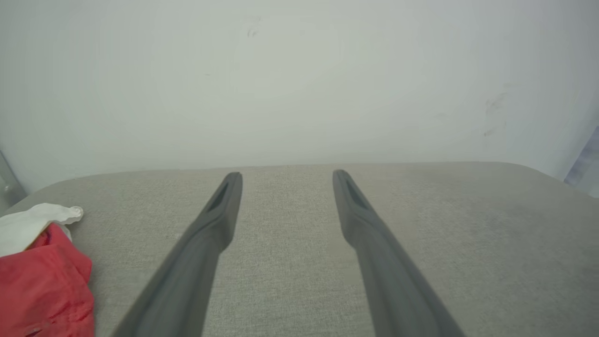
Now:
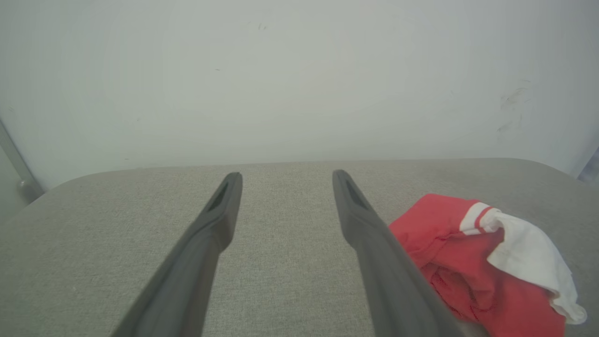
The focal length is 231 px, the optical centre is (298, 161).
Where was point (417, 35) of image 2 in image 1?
[402, 42]
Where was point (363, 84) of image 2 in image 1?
[351, 90]
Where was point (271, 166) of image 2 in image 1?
[258, 168]
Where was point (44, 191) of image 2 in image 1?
[27, 194]
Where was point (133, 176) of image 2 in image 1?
[119, 178]
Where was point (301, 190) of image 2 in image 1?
[287, 191]
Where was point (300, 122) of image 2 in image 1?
[289, 127]
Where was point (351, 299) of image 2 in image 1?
[333, 296]
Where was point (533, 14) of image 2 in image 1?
[514, 23]
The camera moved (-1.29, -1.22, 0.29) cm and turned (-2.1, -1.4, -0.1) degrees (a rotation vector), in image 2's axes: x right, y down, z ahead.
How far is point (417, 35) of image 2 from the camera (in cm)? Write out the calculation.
Same point in image 1: (402, 42)
Lens distortion: small
Without the rotation = (402, 42) rotated by (2.1, 1.4, 0.1) degrees = (411, 30)
Disparity in x = 411 - 417 = -6 px, too small to triangulate
Estimated depth ≈ 55.3 cm
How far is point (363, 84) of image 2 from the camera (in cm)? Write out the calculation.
Same point in image 1: (351, 90)
Lens distortion: small
Without the rotation = (351, 90) rotated by (2.1, 1.4, 0.1) degrees = (358, 80)
Disparity in x = 358 - 363 = -5 px, too small to triangulate
Estimated depth ≈ 58.9 cm
